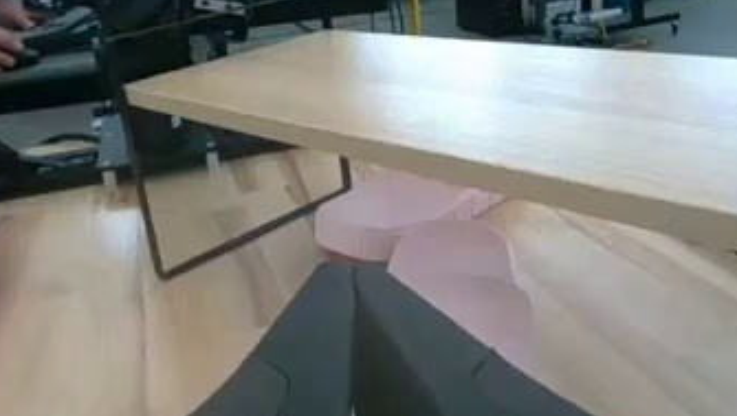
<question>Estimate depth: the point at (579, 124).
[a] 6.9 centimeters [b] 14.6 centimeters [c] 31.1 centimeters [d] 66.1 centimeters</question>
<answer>[c] 31.1 centimeters</answer>
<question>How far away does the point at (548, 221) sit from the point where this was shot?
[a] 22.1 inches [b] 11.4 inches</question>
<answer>[a] 22.1 inches</answer>
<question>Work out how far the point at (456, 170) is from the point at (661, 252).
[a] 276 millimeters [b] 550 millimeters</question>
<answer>[a] 276 millimeters</answer>
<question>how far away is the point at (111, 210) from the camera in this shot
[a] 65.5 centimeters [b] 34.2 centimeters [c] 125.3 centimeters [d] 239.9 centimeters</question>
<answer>[a] 65.5 centimeters</answer>
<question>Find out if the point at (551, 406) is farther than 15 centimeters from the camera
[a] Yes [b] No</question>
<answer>[b] No</answer>
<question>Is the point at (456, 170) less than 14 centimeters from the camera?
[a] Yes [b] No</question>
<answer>[b] No</answer>
